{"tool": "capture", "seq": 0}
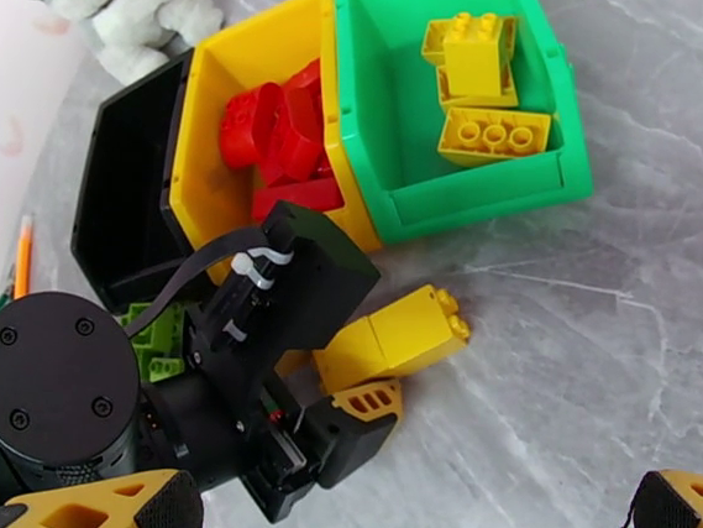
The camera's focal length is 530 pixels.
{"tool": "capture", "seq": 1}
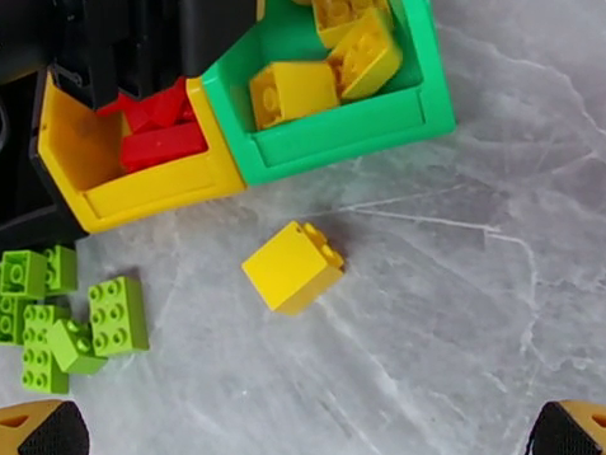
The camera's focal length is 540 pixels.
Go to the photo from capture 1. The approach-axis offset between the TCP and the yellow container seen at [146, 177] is 0.220 metres.
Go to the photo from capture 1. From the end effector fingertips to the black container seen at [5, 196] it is 0.401 metres.
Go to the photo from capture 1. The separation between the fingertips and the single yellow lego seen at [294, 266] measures 0.187 metres.
